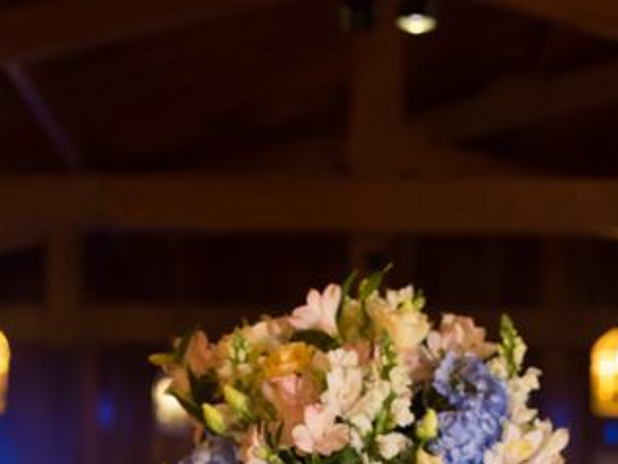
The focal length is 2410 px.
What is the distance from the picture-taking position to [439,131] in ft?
47.0

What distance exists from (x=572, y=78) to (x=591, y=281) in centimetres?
182

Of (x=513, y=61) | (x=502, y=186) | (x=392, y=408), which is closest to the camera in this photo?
(x=392, y=408)

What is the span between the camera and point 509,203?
430 inches

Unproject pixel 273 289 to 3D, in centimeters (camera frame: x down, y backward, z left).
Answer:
(37, -1567, 23)

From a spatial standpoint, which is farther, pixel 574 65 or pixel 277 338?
pixel 574 65

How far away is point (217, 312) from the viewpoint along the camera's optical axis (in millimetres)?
13979

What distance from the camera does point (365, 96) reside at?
428 inches

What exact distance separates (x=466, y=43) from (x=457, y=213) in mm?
2745

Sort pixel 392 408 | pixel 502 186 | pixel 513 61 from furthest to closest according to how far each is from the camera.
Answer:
1. pixel 513 61
2. pixel 502 186
3. pixel 392 408

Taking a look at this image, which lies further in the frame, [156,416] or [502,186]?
[156,416]

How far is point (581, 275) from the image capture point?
50.9 feet

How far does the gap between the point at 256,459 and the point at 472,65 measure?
11.4 m

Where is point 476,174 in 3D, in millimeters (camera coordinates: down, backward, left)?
(-329, -13745, -958)

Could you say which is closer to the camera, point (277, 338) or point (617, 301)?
point (277, 338)

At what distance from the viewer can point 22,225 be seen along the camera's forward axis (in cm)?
1072

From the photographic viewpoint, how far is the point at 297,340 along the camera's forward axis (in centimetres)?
288

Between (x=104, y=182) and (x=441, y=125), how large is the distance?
3750 millimetres

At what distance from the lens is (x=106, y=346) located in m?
14.6

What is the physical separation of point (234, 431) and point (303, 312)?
171 millimetres

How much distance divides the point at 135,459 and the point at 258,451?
1283 cm

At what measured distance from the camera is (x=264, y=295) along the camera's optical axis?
15.7m

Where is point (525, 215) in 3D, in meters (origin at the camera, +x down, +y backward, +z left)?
(-0.08, -10.92, -0.98)
